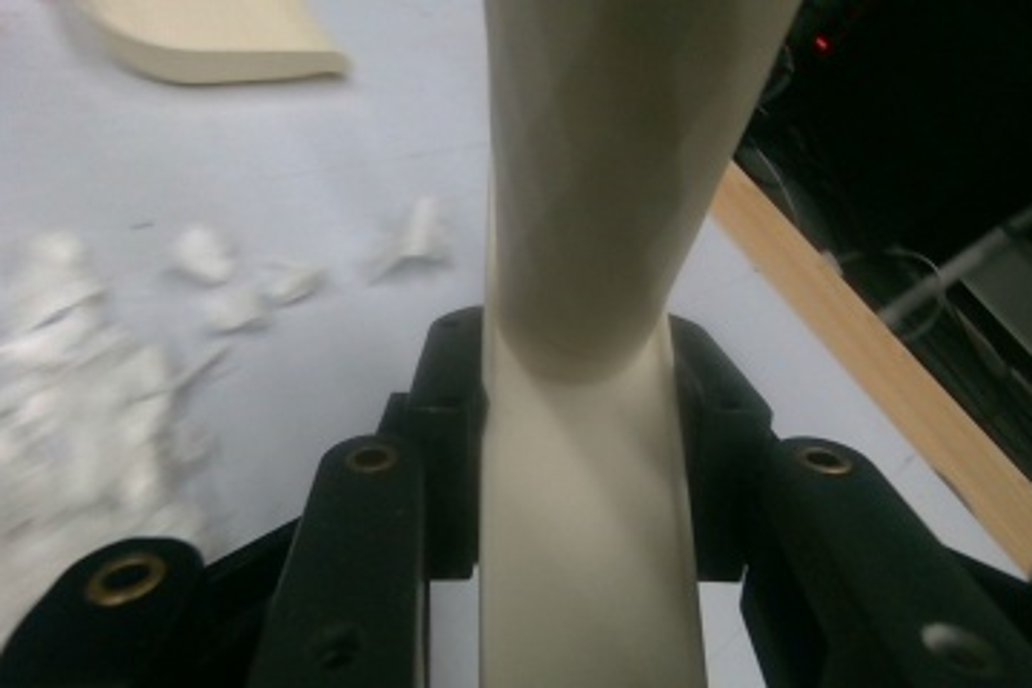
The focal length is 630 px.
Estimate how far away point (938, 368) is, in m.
1.50
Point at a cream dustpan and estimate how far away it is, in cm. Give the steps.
Location: (236, 35)
Opposite edges: (110, 41), (331, 41)
Size in the image = 331 − 110 = 221 px
Actual size ≈ 10.0 cm
Depth = focal length × actual size ÷ size in the image = 630 × 10.0 ÷ 221 = 28.5 cm
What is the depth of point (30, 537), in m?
0.16
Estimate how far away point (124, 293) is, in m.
0.20
